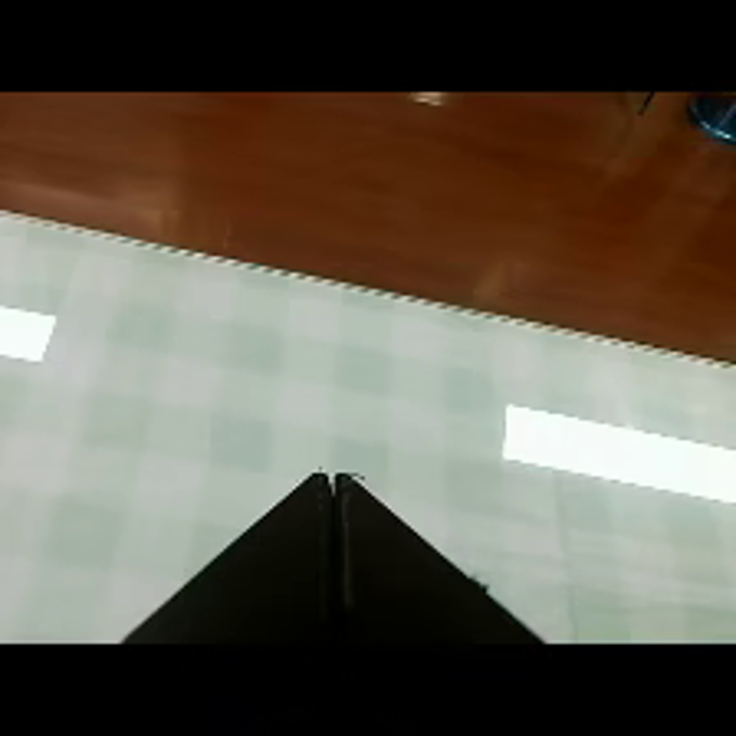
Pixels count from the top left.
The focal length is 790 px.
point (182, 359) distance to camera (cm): 52.4
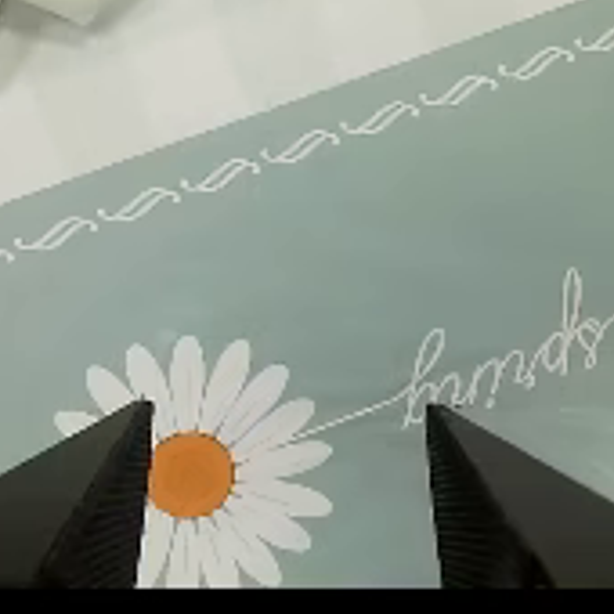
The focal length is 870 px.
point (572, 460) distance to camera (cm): 38.5
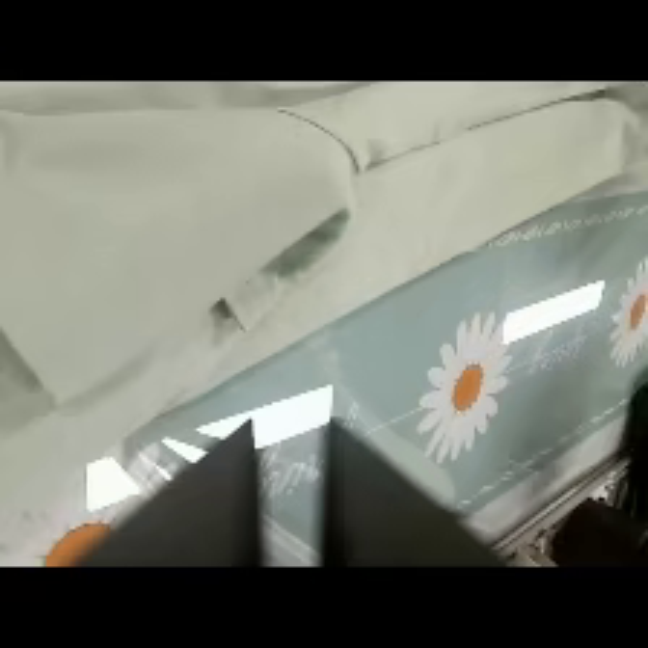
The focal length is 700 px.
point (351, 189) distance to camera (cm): 37.7
